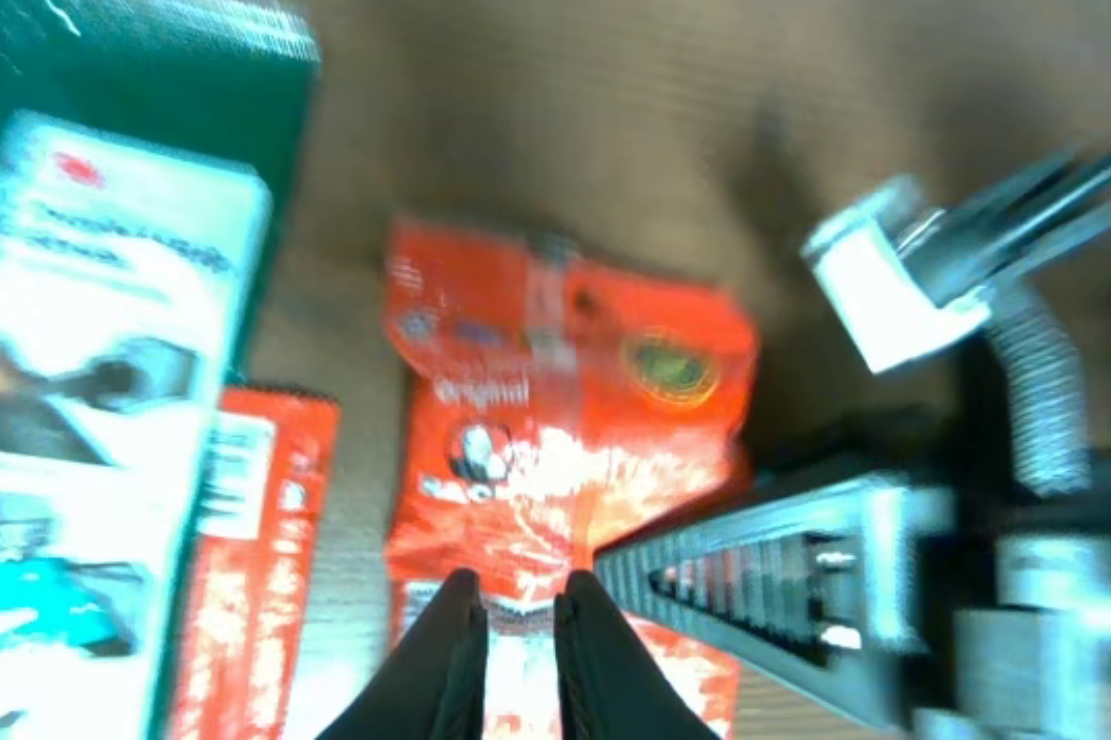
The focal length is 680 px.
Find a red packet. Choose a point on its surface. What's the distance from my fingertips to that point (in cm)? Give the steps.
Where the fingertips would meet: pixel (508, 606), depth: about 9.5 cm
Red packet: pixel (272, 436), depth: about 18.9 cm
Forward = object depth - fingertip depth = 18.9 - 9.5 = 9.4 cm
Right of the fingertips: about -6.7 cm
Down from the fingertips: about -1.4 cm
Total distance = sqrt(forward^2 + right^2 + down^2) = sqrt(9.4^2 + (-6.7)^2 + (-1.4)^2) = 11.6 cm
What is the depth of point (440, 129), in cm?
21.4
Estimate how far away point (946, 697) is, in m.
0.147
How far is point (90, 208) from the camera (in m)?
0.175
